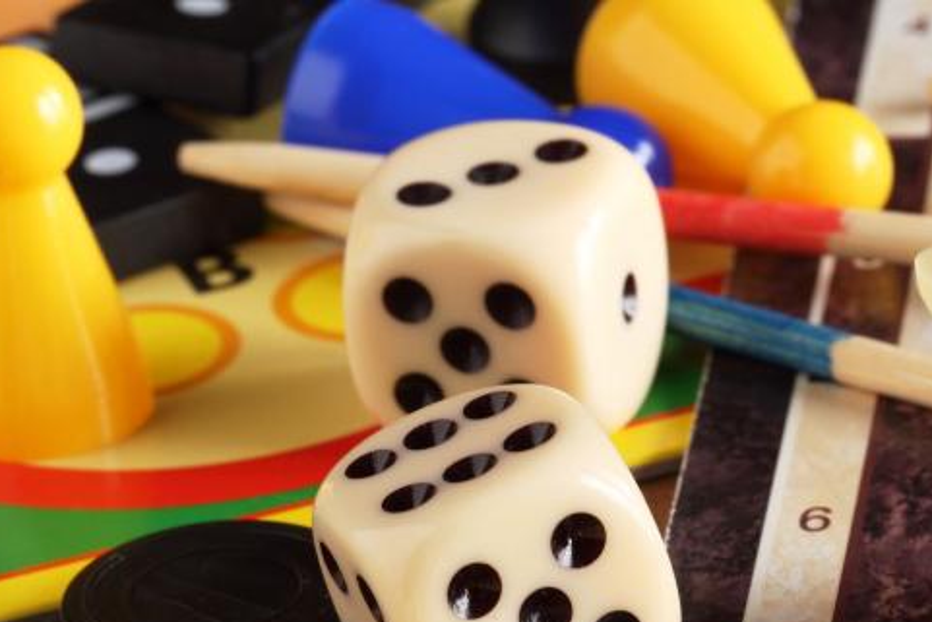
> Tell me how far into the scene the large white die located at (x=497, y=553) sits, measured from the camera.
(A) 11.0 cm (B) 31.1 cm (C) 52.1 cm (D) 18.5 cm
D
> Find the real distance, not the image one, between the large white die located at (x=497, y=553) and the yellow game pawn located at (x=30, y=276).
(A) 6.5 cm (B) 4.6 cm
B
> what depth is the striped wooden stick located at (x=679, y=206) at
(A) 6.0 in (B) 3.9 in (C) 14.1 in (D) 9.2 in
D
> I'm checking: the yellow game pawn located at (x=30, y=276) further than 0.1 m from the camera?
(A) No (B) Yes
B
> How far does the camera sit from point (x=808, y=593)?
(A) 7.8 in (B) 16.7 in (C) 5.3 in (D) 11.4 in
A
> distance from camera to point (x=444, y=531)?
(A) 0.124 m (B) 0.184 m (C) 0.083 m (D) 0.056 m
B
